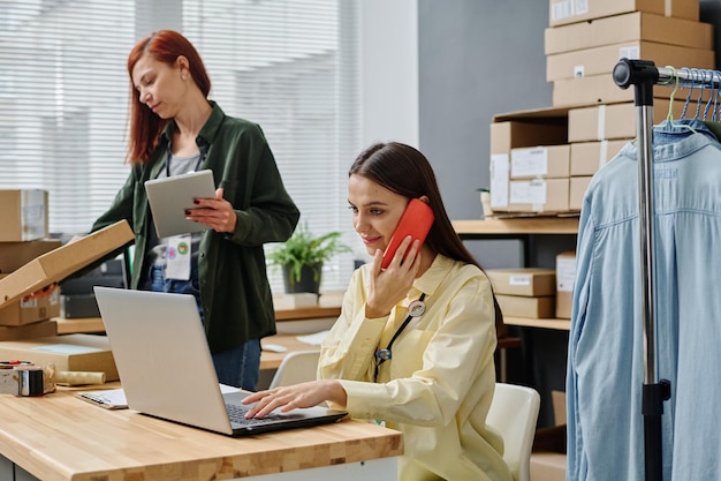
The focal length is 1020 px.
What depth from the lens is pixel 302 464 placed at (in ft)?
5.06

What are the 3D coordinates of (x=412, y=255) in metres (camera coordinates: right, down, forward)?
(0.10, 0.03, 1.98)

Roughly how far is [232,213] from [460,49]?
2.09 metres

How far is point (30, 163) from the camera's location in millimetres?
4152

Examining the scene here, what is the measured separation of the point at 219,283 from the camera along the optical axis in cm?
266

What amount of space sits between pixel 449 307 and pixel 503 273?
1627 mm

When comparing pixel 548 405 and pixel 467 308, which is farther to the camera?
pixel 548 405

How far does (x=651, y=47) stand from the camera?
3.15 m

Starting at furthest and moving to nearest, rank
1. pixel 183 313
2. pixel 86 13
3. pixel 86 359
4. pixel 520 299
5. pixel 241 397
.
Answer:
pixel 86 13
pixel 520 299
pixel 86 359
pixel 241 397
pixel 183 313

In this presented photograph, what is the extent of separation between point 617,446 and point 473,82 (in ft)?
8.02

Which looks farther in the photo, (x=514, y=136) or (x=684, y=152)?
(x=514, y=136)

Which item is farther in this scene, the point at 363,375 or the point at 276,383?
the point at 276,383

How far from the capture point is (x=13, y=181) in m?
4.10

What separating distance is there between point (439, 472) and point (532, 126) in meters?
1.94

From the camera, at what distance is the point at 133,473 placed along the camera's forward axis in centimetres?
142

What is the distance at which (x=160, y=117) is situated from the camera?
279 centimetres

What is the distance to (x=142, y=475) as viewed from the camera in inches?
56.1

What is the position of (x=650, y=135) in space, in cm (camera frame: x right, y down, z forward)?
(52, -19, 183)

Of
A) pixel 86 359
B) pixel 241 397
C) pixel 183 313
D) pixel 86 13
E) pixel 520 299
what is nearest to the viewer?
pixel 183 313

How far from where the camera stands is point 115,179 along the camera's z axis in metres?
4.34

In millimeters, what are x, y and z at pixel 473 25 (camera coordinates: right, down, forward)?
(473, -892, 4258)

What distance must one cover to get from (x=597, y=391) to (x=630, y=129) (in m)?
1.30

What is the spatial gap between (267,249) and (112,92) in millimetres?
969
